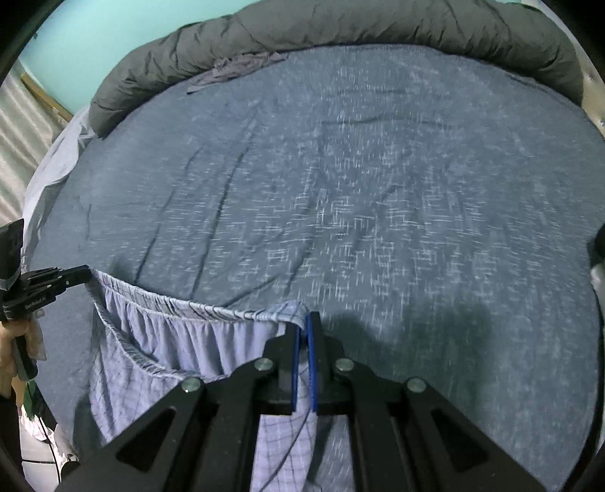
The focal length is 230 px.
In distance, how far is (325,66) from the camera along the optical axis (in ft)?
1.14

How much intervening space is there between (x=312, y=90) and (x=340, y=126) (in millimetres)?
126

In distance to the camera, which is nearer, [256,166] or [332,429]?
[332,429]

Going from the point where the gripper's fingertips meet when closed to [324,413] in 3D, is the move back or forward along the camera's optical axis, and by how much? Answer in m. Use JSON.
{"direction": "back", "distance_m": 0.062}

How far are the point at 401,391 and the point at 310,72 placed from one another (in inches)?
19.69

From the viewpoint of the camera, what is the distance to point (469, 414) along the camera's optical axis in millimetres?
124

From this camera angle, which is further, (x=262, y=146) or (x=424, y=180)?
(x=262, y=146)

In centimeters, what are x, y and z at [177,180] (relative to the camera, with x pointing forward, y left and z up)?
(30.3, 18.9, 12.3)

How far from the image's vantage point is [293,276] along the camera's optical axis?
20.8 cm

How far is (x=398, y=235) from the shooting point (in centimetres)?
19.6

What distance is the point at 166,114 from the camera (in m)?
0.43

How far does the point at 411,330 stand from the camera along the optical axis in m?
0.17

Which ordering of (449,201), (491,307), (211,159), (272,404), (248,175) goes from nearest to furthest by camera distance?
(272,404)
(491,307)
(449,201)
(248,175)
(211,159)

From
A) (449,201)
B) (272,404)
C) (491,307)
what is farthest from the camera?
(449,201)

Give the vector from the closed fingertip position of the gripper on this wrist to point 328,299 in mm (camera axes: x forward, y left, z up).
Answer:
(64, -20, 5)

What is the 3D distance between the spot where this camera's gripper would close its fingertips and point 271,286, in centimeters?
8.7

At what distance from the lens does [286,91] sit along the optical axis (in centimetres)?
33.1

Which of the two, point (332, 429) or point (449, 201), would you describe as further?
point (449, 201)

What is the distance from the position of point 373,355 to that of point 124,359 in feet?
0.89

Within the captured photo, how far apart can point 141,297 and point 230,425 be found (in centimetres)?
21.4

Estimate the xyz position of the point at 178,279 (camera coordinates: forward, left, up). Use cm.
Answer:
(23.7, 14.0, -2.0)

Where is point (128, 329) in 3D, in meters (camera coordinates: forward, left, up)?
(0.213, 0.207, -0.081)

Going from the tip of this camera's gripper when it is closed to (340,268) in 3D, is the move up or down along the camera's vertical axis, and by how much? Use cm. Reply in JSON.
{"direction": "up", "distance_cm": 3.1}

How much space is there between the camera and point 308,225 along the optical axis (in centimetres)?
22.1

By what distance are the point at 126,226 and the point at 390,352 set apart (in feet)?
1.33

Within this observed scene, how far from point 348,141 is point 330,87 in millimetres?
154

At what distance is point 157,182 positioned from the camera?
318 mm
